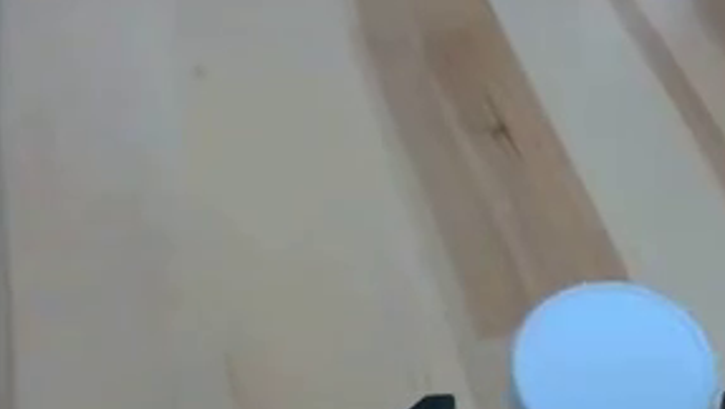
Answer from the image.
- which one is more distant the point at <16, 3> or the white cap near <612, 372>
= point at <16, 3>
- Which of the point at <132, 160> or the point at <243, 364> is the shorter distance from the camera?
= point at <243, 364>
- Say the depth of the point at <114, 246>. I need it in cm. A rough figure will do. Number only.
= 20
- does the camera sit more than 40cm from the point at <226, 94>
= no
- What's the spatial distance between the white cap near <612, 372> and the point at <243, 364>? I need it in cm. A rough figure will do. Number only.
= 9
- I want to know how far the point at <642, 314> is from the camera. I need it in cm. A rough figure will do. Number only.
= 10
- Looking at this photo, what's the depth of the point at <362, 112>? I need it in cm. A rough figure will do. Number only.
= 22
